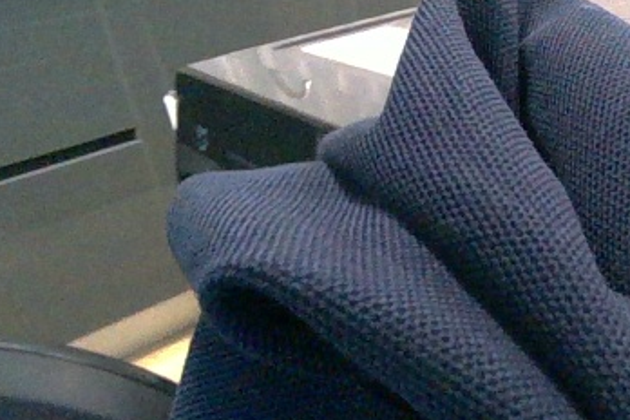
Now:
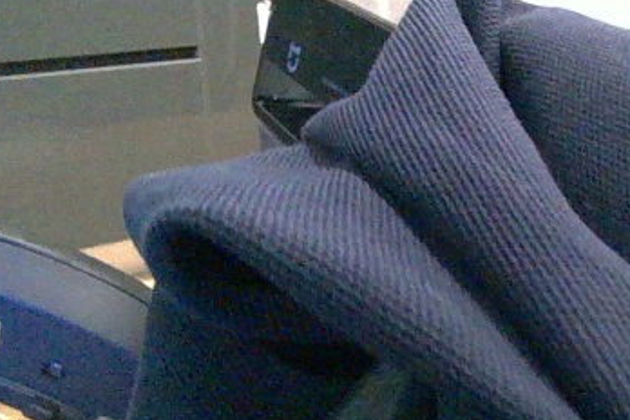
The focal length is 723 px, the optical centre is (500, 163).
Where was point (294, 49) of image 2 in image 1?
[201, 131]
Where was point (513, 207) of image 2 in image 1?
moved
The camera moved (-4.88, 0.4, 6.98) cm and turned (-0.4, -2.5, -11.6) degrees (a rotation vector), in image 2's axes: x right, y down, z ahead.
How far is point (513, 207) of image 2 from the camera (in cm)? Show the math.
Match in image 1: it moved, so can't triangulate
Depth by eye ≈ 7.4 cm
